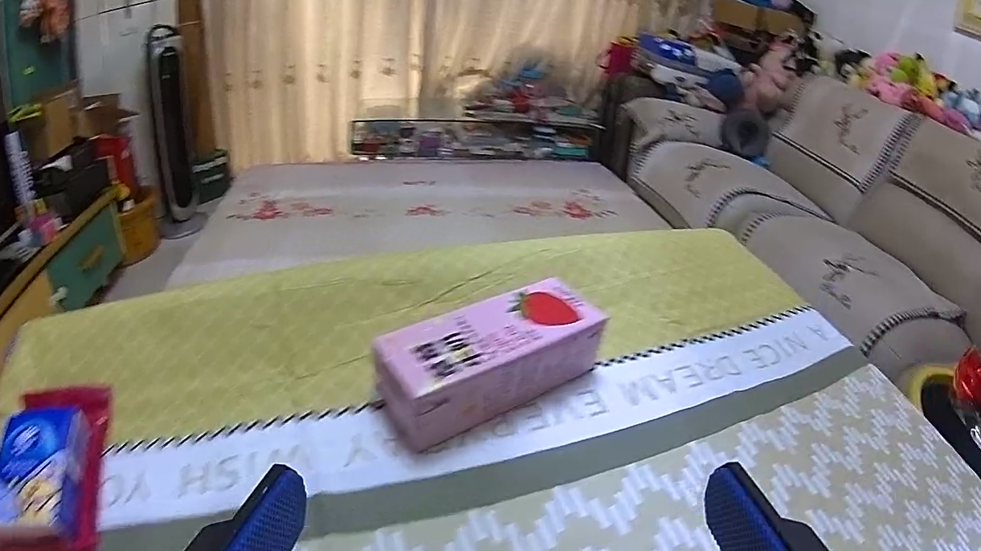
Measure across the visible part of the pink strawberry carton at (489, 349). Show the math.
Actual span ~ 6.0 cm
Edges: (470, 304), (515, 409)
Span in pixels = sqrt((515 - 470)**2 + (409 - 304)**2) = 114 px
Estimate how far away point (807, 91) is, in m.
1.675
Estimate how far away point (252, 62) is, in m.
2.042
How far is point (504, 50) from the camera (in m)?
2.401
